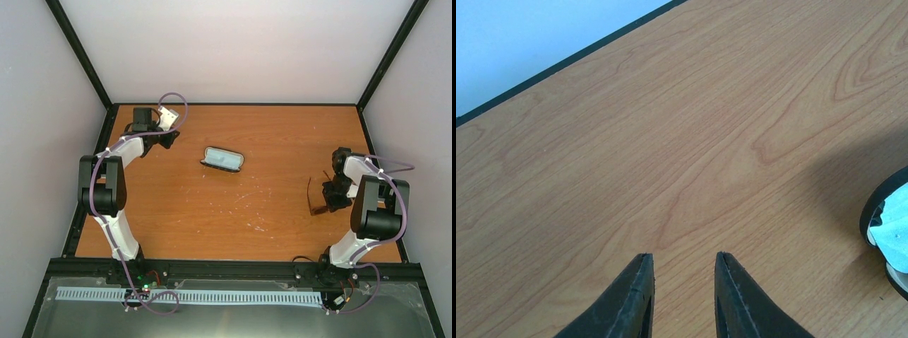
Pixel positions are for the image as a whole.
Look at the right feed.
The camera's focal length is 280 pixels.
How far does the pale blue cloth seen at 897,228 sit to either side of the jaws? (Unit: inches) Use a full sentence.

Measured sideways from the fingers, the position of the pale blue cloth seen at 897,228 is 5.6 in to the right.

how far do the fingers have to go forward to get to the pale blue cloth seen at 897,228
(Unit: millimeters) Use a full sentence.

Looking down the gripper's axis, the fingertips are behind the pale blue cloth seen at 897,228 by 77 mm.

